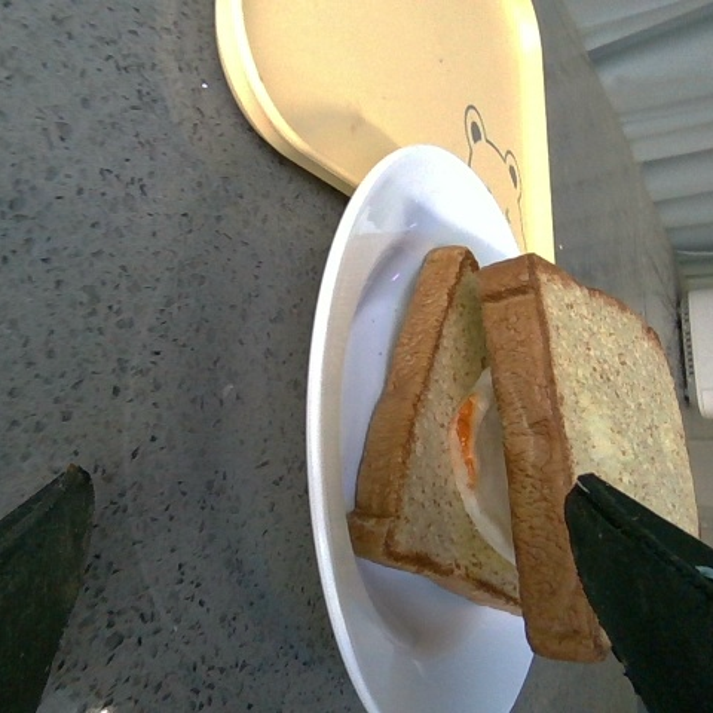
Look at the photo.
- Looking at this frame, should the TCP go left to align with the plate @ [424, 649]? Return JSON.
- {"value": false}
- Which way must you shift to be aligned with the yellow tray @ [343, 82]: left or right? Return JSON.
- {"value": "right"}
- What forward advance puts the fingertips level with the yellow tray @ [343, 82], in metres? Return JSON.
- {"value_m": 0.152}
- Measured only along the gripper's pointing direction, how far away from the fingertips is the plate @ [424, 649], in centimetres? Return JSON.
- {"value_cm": 4.0}
